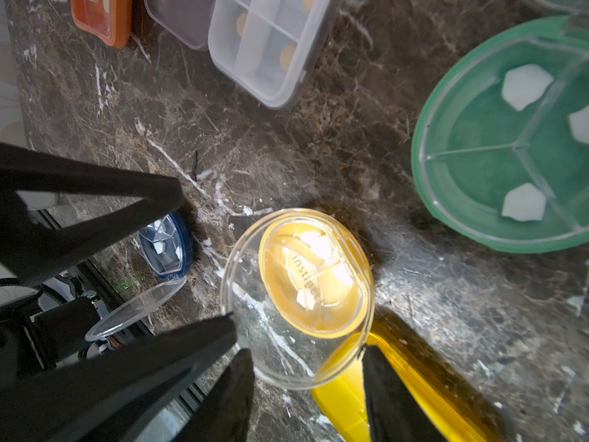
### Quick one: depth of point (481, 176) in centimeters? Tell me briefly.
That's 10.1 centimeters.

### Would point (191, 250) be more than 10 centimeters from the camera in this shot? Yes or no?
yes

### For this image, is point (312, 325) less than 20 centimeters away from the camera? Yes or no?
yes

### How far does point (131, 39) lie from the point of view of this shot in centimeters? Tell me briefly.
Maybe 21.3 centimeters.

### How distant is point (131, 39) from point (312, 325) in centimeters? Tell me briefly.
Best guess: 25.6 centimeters.

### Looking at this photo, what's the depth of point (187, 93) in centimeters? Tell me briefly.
Around 19.2 centimeters.

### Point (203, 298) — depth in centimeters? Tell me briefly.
I'd say 24.6 centimeters.

